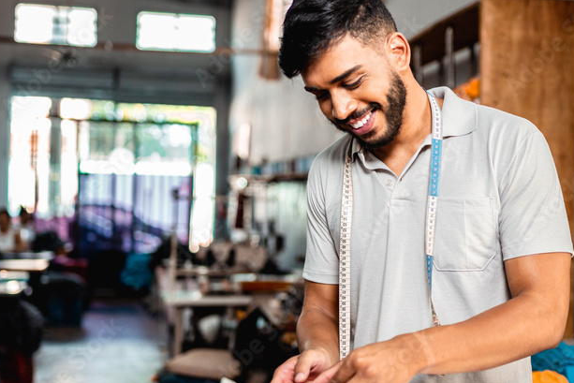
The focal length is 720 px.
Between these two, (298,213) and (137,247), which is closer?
(298,213)

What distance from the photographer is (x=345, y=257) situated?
1.26 meters

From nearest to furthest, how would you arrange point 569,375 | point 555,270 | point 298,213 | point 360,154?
point 555,270 → point 360,154 → point 569,375 → point 298,213

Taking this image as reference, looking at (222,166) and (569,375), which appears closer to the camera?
(569,375)

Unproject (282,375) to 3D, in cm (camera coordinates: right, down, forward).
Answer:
(-1, 27, 105)

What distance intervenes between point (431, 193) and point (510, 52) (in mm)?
2339

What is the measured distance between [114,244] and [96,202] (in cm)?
83

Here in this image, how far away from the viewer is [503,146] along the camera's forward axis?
45.2 inches

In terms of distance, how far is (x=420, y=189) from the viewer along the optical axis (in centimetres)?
121

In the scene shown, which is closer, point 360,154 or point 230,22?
point 360,154

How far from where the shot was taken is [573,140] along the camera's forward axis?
3290 millimetres

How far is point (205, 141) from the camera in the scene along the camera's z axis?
14.1 meters

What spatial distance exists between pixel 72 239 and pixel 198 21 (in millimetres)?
4748

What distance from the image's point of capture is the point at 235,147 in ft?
42.4

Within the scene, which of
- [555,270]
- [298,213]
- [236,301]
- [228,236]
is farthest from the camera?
[228,236]

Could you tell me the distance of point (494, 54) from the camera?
327 centimetres

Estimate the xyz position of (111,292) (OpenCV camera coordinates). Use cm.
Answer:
(-314, 182, 1288)

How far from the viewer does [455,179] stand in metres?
1.17

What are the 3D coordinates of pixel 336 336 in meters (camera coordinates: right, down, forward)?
(0.09, 0.26, 1.29)

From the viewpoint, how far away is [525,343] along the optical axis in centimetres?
96

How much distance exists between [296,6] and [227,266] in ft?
22.6

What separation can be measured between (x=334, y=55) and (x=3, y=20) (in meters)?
13.2

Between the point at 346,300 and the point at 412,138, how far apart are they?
0.31 meters
